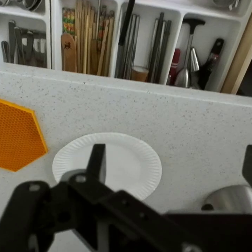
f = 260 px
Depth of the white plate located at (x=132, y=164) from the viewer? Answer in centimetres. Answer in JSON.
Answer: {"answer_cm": 54.4}
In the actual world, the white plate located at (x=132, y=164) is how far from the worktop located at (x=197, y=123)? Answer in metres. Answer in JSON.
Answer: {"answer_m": 0.161}
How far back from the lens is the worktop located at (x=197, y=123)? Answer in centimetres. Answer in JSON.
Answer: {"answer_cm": 47.9}
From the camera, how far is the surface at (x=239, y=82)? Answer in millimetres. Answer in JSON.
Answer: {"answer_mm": 559}
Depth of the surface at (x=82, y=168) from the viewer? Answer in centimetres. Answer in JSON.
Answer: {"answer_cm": 54.9}
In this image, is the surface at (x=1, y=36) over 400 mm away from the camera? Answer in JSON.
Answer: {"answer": true}
